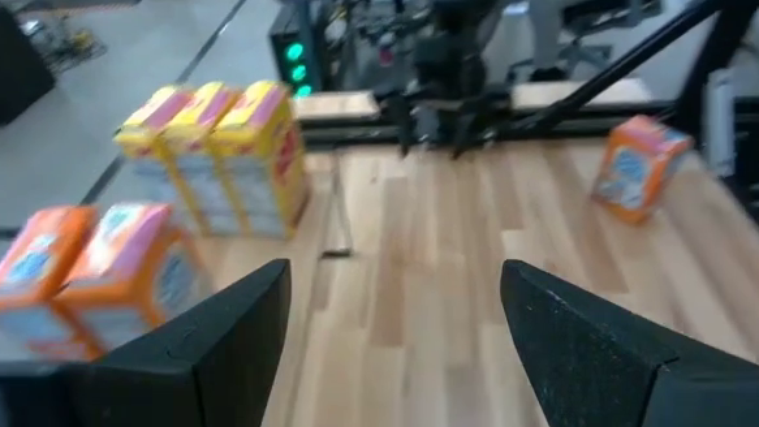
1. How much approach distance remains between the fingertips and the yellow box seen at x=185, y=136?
23.9 centimeters
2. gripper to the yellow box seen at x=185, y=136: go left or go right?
left
